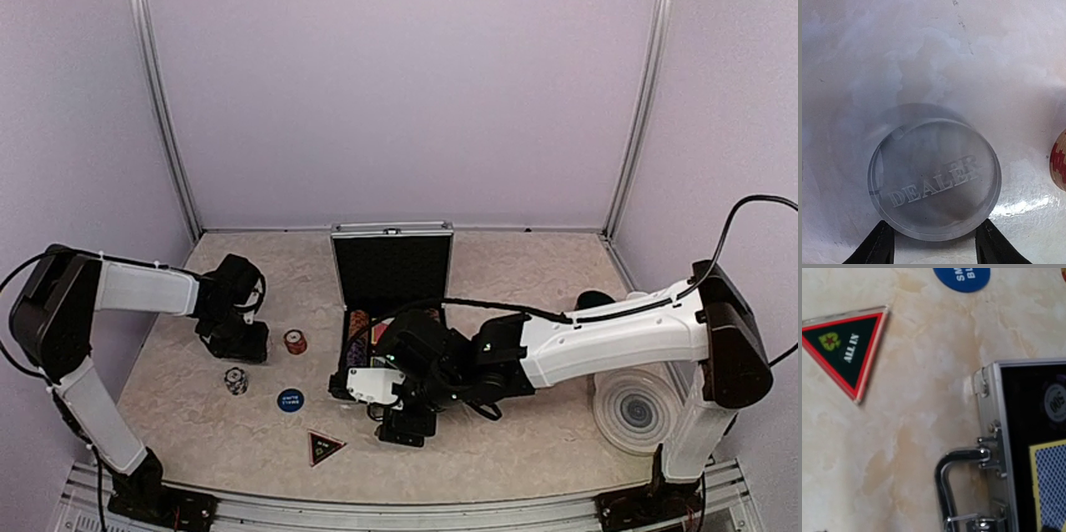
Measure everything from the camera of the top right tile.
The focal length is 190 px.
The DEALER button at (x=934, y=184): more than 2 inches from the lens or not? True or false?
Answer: True.
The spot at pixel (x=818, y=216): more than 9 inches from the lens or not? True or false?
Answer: False.
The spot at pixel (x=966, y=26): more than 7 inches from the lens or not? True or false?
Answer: False.
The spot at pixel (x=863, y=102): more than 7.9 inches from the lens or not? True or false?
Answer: False.
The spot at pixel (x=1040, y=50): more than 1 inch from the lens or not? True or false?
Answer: True.
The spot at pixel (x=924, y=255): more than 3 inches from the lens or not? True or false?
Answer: True.
